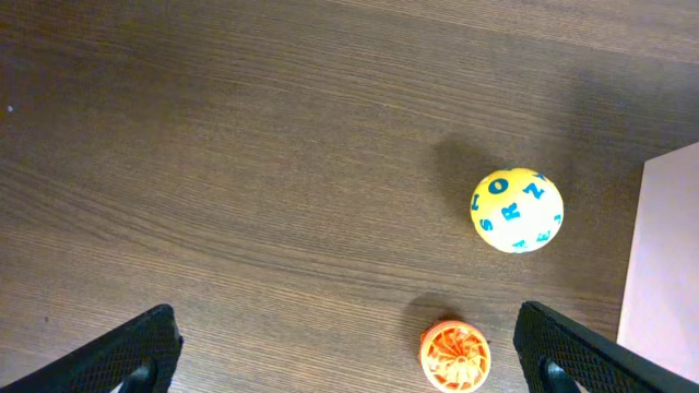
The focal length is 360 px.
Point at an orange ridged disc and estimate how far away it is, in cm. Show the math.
Position in the image: (454, 349)
Edge pixels: (419, 356), (489, 356)
Size in pixels = 489 − 419 = 70 px
Actual size ≈ 5.2 cm
Distance = focal length × actual size / size in pixels = 360 × 5.2 / 70 = 26.7 cm
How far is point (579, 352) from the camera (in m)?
0.071
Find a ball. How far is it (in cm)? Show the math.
Position in the image: (516, 200)
Edge pixels: (517, 168), (517, 252)
Size in pixels = 252 − 168 = 84 px
Actual size ≈ 6.2 cm
Distance = focal length × actual size / size in pixels = 360 × 6.2 / 84 = 26.6 cm
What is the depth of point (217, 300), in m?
0.301
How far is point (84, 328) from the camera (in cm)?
29.8
